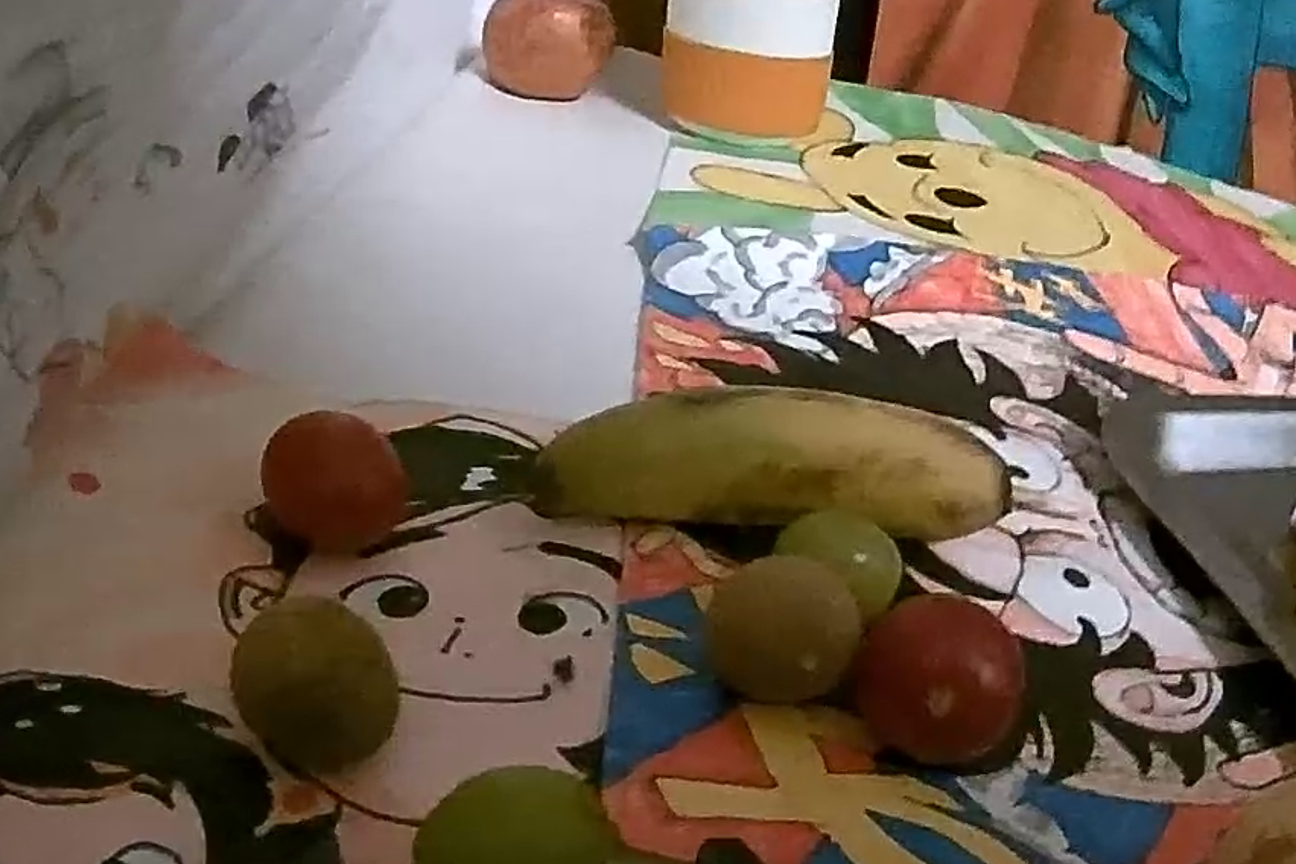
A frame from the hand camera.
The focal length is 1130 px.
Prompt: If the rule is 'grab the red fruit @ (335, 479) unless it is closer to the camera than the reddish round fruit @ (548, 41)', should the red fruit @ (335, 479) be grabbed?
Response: No.

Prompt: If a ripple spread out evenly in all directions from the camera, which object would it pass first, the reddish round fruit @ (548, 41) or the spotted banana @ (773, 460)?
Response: The spotted banana.

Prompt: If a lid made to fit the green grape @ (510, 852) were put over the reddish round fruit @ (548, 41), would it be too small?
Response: Yes.

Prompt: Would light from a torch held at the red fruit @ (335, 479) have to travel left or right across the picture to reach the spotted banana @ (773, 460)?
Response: Right.

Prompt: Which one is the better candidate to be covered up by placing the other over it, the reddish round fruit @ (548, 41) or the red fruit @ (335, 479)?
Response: The red fruit.

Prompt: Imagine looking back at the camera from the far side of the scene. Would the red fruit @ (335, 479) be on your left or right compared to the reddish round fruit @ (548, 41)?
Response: Right.

